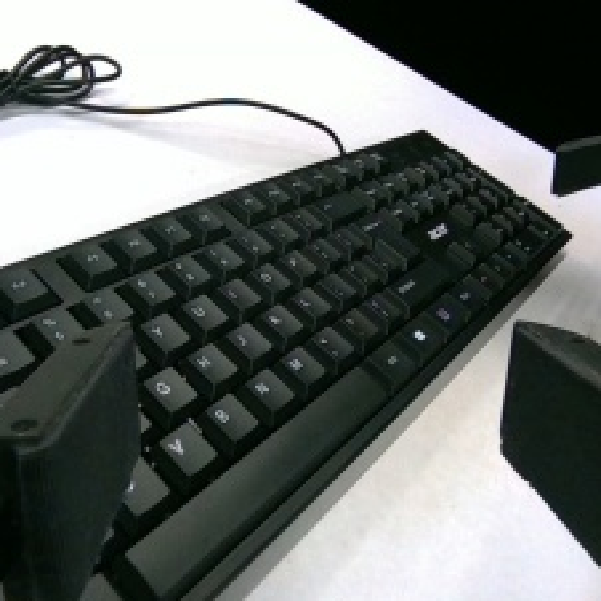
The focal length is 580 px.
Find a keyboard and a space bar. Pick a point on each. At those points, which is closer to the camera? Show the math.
Keyboard: at (301, 291), depth ≈ 23.8 cm
Space bar: at (184, 546), depth ≈ 15.2 cm
Depths: 15.2 < 23.8
Answer: space bar
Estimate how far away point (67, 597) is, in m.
0.07
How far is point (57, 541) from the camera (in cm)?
6.9
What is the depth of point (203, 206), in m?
0.26
